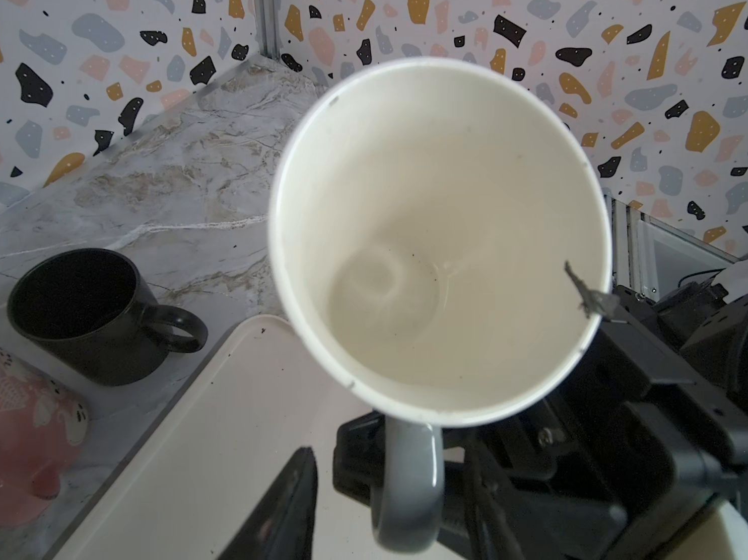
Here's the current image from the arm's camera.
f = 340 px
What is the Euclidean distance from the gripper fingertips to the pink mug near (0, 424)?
26.6 centimetres

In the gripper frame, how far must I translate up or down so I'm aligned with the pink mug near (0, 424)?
Down by 8.2 centimetres

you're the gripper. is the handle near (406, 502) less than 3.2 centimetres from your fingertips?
Yes

